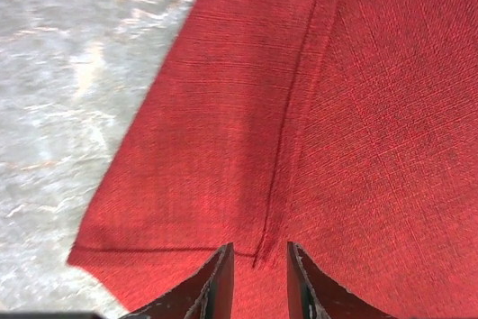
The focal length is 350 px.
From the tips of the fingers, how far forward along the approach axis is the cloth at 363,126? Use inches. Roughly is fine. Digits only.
2
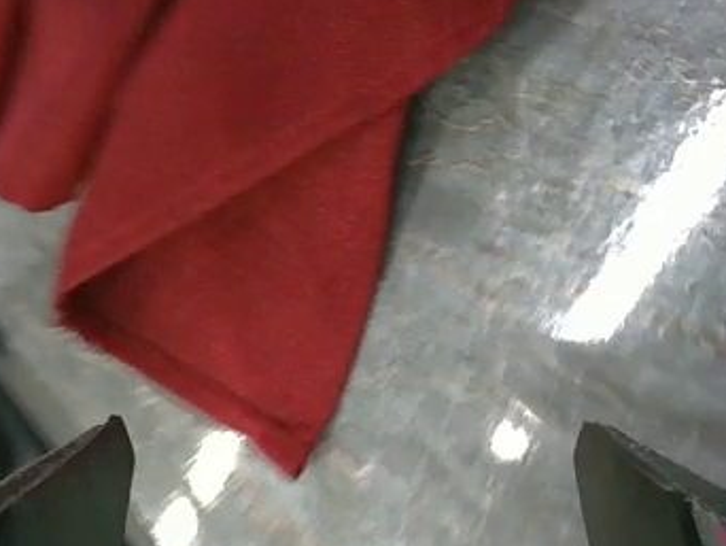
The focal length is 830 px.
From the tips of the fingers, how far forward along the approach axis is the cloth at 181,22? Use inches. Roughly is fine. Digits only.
4
